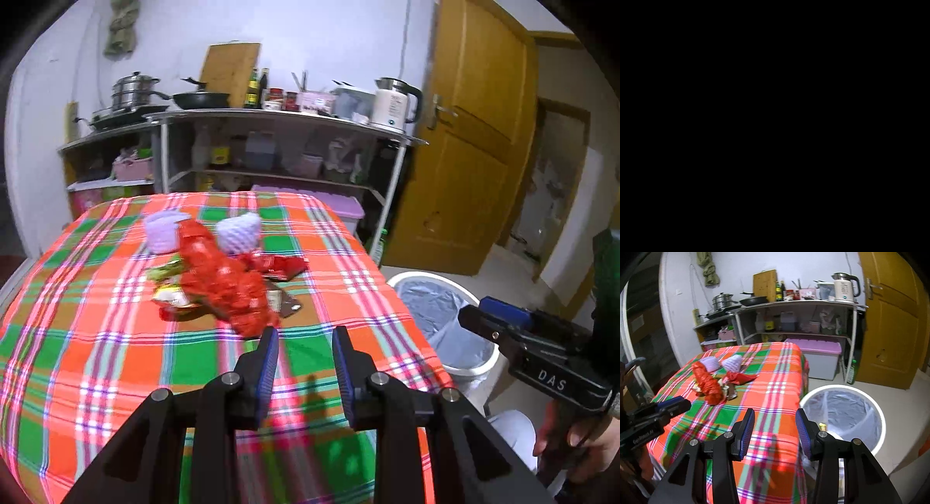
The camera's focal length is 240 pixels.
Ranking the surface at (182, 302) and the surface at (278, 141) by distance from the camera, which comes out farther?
surface at (278, 141)
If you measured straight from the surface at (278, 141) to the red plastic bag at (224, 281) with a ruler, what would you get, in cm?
121.5
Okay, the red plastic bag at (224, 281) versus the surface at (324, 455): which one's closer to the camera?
surface at (324, 455)
